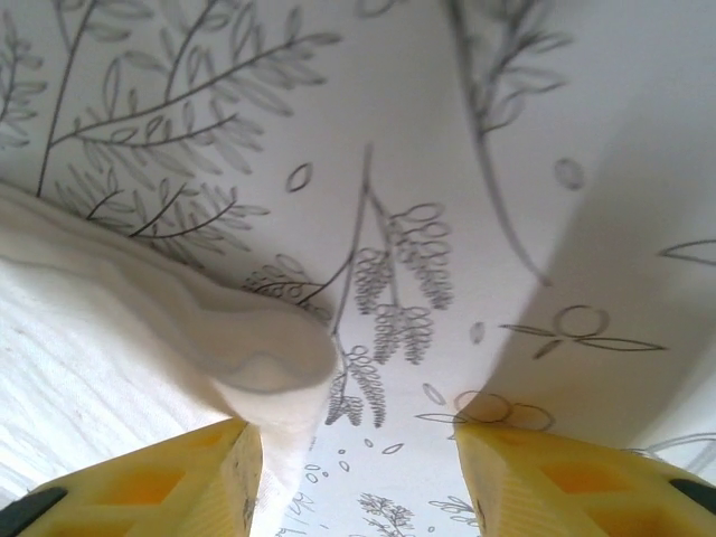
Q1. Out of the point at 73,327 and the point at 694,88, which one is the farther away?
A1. The point at 73,327, I'd say.

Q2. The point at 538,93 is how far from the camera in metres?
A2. Approximately 0.043 m.

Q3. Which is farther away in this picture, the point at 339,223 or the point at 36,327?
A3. That would be the point at 36,327.

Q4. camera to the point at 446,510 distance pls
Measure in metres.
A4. Its depth is about 0.120 m.

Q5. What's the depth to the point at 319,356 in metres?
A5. The depth is 0.082 m.

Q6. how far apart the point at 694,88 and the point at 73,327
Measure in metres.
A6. Approximately 0.114 m.

